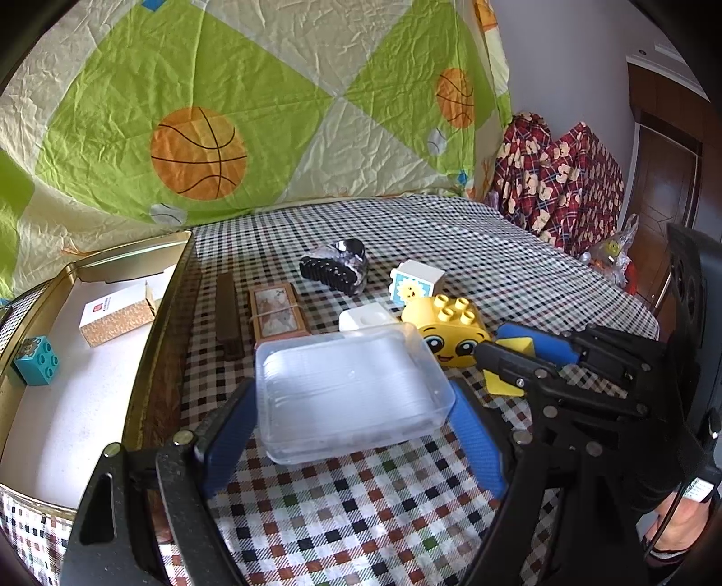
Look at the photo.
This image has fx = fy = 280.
Input: Of the two, the surface at (378, 232) and the surface at (537, 360), which is closest to the camera?
Output: surface at (537, 360)
Input: i need the depth for the surface at (319, 340)
Give it in centimeters. Leave out the unit.
Output: 12.8
Input: In this photo, does the surface at (299, 405) lie less than 4 cm from the point the shot was taken from? (Y/N)
Output: N
Input: What depth does the camera see the surface at (444, 160) at in centimeters? Leave out the unit.
Output: 55.1
Input: Pick the farther one: the surface at (300, 324) or the surface at (439, 533).
Output: surface at (300, 324)
Input: Q: distance between the surface at (439, 533) and the surface at (300, 324) in centimeters? Leave out the unit.
Output: 16.0
